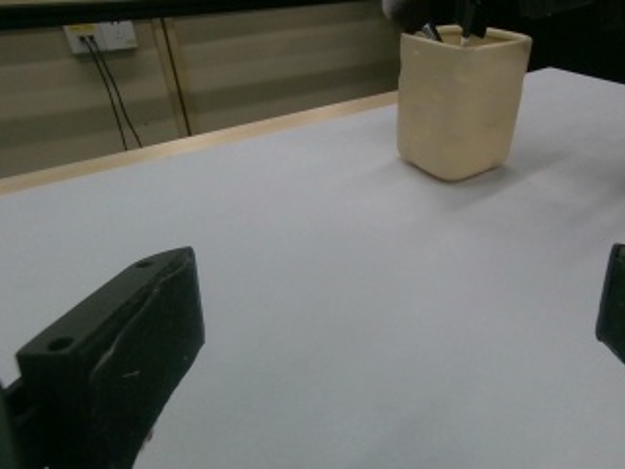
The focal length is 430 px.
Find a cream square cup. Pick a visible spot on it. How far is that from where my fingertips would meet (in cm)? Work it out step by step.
Where the fingertips would meet: pixel (394, 262), depth: about 11.4 cm
Cream square cup: pixel (461, 83), depth: about 30.6 cm
Ahead = object depth - fingertip depth = 30.6 - 11.4 = 19.2 cm
Right of the fingertips: about 6.5 cm
Down from the fingertips: about -11.7 cm
Straight-line distance = sqrt(ahead^2 + right^2 + down^2) = sqrt(19.2^2 + 6.5^2 + (-11.7)^2) = 23.4 cm
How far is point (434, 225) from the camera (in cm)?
30.7
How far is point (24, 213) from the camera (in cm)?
32.2
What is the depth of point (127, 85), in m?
1.28
